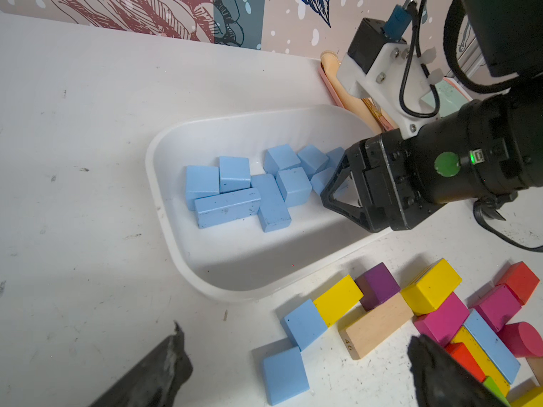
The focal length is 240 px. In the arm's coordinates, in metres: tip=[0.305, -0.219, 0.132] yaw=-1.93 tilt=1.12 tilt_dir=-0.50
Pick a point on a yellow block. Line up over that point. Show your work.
Yellow block: pixel (340, 298)
Where the gripper would land: (250, 371)
Offset right in the image ~ 0.077 m
Offset up in the image ~ 0.056 m
Image right, in the arm's axes = (cos(yaw), sin(yaw)) = (cos(-1.93), sin(-1.93)) = (-0.352, -0.936)
Image up, in the arm's axes = (-sin(yaw), cos(yaw)) = (0.936, -0.352)
Move = offset right * image right + offset up * image up = 0.077 * (-0.352, -0.936) + 0.056 * (0.936, -0.352) = (0.025, -0.092) m
New position = tip + move = (0.305, -0.219) + (0.025, -0.092) = (0.330, -0.311) m
Distance to move = sqrt(0.025**2 + (-0.092)**2) = 0.095 m
Lined up before moving (within 0.02 m)? 0.095 >= 0.02, so no
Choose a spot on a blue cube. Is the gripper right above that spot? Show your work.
Blue cube: pixel (286, 379)
Where the gripper would land: (250, 371)
Offset right in the image ~ 0.026 m
Offset up in the image ~ -0.005 m
Image right, in the arm's axes = (cos(yaw), sin(yaw)) = (cos(-1.93), sin(-1.93)) = (-0.352, -0.936)
Image up, in the arm's axes = (-sin(yaw), cos(yaw)) = (0.936, -0.352)
Move = offset right * image right + offset up * image up = 0.026 * (-0.352, -0.936) + (-0.005) * (0.936, -0.352) = (-0.014, -0.023) m
New position = tip + move = (0.305, -0.219) + (-0.014, -0.023) = (0.291, -0.242) m
Distance to move = sqrt((-0.014)**2 + (-0.023)**2) = 0.027 m
Lined up (within 0.02 m)? 0.027 >= 0.02, so no
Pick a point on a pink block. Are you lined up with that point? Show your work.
Pink block: pixel (438, 324)
Where the gripper would land: (250, 371)
Offset right in the image ~ 0.180 m
Offset up in the image ~ 0.039 m
Image right, in the arm's axes = (cos(yaw), sin(yaw)) = (cos(-1.93), sin(-1.93)) = (-0.352, -0.936)
Image up, in the arm's axes = (-sin(yaw), cos(yaw)) = (0.936, -0.352)
Move = offset right * image right + offset up * image up = 0.180 * (-0.352, -0.936) + 0.039 * (0.936, -0.352) = (-0.027, -0.182) m
New position = tip + move = (0.305, -0.219) + (-0.027, -0.182) = (0.278, -0.401) m
Distance to move = sqrt((-0.027)**2 + (-0.182)**2) = 0.184 m
Lined up (within 0.02 m)? 0.184 >= 0.02, so no
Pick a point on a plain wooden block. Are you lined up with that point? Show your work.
Plain wooden block: pixel (371, 329)
Where the gripper would land: (250, 371)
Offset right in the image ~ 0.105 m
Offset up in the image ~ 0.032 m
Image right, in the arm's axes = (cos(yaw), sin(yaw)) = (cos(-1.93), sin(-1.93)) = (-0.352, -0.936)
Image up, in the arm's axes = (-sin(yaw), cos(yaw)) = (0.936, -0.352)
Move = offset right * image right + offset up * image up = 0.105 * (-0.352, -0.936) + 0.032 * (0.936, -0.352) = (-0.007, -0.110) m
New position = tip + move = (0.305, -0.219) + (-0.007, -0.110) = (0.298, -0.329) m
Distance to move = sqrt((-0.007)**2 + (-0.110)**2) = 0.110 m
Lined up (within 0.02 m)? 0.110 >= 0.02, so no
